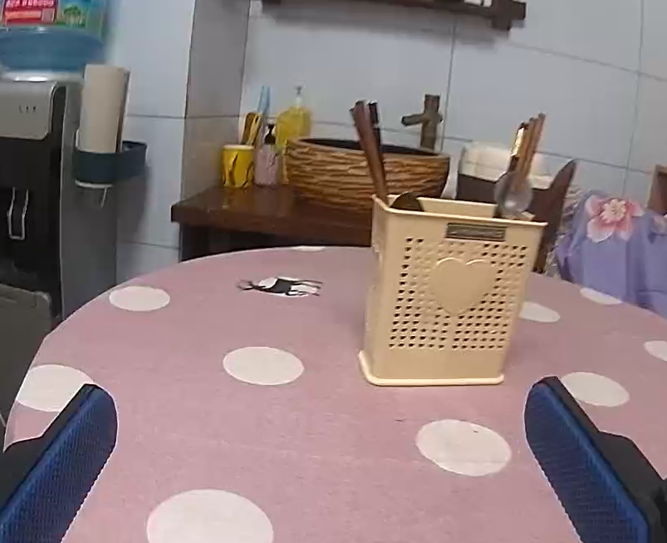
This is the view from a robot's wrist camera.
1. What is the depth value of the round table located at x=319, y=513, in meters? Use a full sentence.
Seen from the camera, the round table located at x=319, y=513 lies at a depth of 0.287m.
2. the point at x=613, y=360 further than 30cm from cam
yes
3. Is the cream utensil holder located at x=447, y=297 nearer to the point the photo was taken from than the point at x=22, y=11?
yes
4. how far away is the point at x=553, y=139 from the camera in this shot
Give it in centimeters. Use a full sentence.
The distance between the lens and the point at x=553, y=139 is 137.3cm.
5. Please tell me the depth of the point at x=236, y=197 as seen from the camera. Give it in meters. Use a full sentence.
Looking through the camera, the point at x=236, y=197 is about 1.179m away.
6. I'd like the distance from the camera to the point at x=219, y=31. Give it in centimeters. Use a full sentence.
The z-distance from the camera to the point at x=219, y=31 is 116.2cm.
